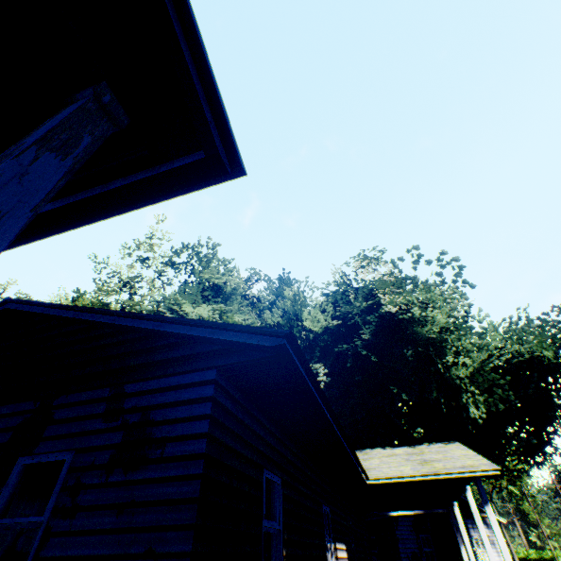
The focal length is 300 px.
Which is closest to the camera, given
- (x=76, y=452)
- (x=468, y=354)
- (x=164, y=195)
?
(x=164, y=195)

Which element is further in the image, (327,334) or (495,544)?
(495,544)

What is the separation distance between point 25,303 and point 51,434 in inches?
123

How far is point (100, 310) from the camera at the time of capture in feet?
17.5

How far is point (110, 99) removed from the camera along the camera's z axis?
1852 millimetres

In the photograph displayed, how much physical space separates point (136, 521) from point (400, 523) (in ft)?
79.2

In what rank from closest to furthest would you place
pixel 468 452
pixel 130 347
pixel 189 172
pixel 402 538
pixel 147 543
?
pixel 189 172 < pixel 147 543 < pixel 130 347 < pixel 468 452 < pixel 402 538

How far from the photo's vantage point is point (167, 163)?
2.19m

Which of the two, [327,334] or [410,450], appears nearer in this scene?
[410,450]

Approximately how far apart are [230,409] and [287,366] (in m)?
1.22

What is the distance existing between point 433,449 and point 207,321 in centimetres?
1481

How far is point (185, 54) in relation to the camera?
1.83m

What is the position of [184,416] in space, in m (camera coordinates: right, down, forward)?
(-1.32, 1.87, 4.14)

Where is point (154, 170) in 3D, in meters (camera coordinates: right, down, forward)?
(-0.91, -0.79, 2.19)

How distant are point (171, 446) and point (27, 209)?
3664 millimetres

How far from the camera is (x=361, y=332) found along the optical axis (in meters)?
21.1

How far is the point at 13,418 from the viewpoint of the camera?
510cm

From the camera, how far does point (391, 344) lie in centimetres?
2054

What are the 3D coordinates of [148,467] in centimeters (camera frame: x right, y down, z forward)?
(-167, 239, 382)

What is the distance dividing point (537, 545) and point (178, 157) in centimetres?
11763

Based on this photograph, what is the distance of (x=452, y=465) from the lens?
1099cm

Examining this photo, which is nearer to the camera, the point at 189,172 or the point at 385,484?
the point at 189,172

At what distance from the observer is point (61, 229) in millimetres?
2582
